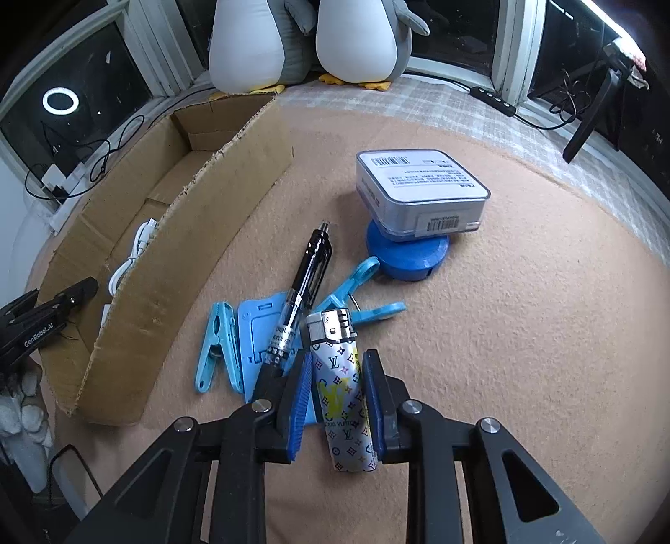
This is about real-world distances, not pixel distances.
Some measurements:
Q: Let me check the distance from the spot at (x=236, y=245) to the spot at (x=354, y=117).
A: 18.0 cm
Q: In terms of distance to the camera, which is greater: the spot at (x=167, y=397) or the spot at (x=354, y=117)?
A: The spot at (x=354, y=117)
Q: What's the z-distance of the spot at (x=455, y=255) from the camera?
A: 14.9 cm
Q: the depth at the spot at (x=506, y=338)?
A: 12.5 cm
Q: How far away from the viewer does the spot at (x=236, y=245) sit?
A: 17.2 cm
Q: Could you work out the distance between the spot at (x=167, y=397) and the spot at (x=455, y=255)?
A: 20.9 cm
Q: How much distance separates the camera from the spot at (x=434, y=136)?
A: 20.1 cm
Q: How much distance separates the camera from the spot at (x=210, y=240)?
A: 14.6 cm
